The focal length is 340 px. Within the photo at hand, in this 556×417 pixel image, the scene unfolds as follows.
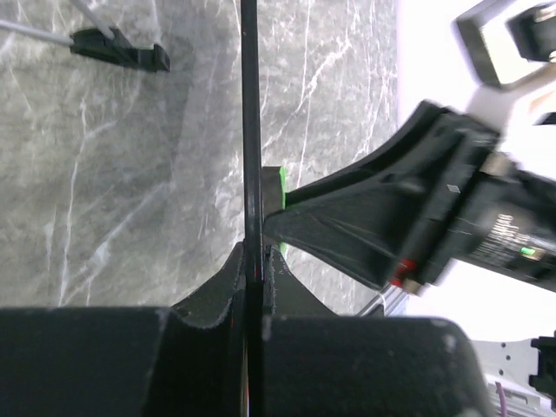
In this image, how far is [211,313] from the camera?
0.075 metres

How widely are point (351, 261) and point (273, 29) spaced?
0.347 metres

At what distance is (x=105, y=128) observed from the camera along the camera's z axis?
0.900 ft

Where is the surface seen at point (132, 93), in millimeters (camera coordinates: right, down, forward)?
(-124, -101, 290)

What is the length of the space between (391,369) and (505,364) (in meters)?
0.553

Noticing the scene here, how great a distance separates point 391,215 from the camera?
0.190m

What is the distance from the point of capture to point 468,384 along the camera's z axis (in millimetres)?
30

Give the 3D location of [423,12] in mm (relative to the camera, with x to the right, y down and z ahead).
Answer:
(338, -456, 774)

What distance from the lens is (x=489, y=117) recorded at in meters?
0.170

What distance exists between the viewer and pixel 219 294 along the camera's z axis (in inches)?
3.49

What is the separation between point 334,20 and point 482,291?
0.696 metres

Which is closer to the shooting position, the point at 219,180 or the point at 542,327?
the point at 219,180

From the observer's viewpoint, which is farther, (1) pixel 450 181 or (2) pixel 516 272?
(2) pixel 516 272

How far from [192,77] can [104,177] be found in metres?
0.134

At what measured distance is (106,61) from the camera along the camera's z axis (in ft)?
0.883

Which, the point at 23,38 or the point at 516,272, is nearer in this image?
the point at 516,272

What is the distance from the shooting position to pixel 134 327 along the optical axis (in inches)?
1.30

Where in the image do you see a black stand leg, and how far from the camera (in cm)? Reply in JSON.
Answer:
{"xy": [122, 50], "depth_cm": 25.8}
